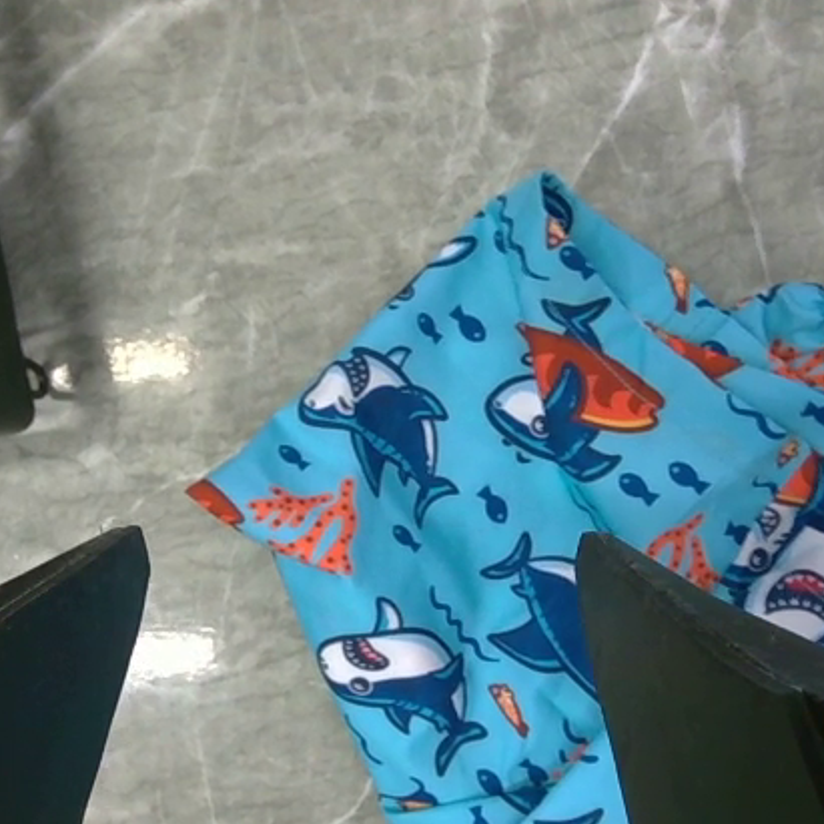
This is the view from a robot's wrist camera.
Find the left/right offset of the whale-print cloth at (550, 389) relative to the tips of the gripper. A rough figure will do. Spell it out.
seven centimetres right
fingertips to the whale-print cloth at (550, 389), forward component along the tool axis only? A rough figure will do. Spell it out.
thirteen centimetres
